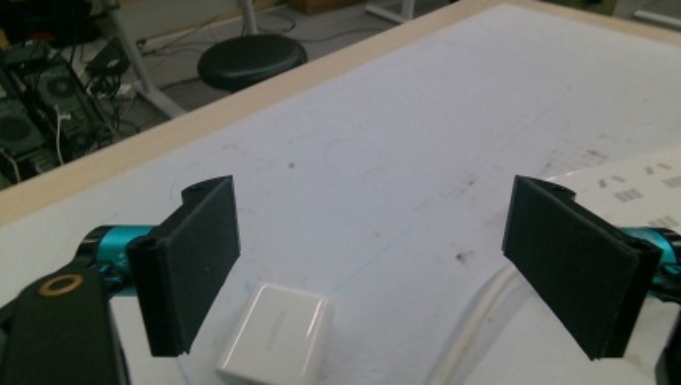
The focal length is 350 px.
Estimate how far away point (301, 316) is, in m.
0.182
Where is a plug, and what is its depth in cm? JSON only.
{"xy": [275, 334], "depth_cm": 17.5}
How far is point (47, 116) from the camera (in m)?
1.211
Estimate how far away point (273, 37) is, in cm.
105.4
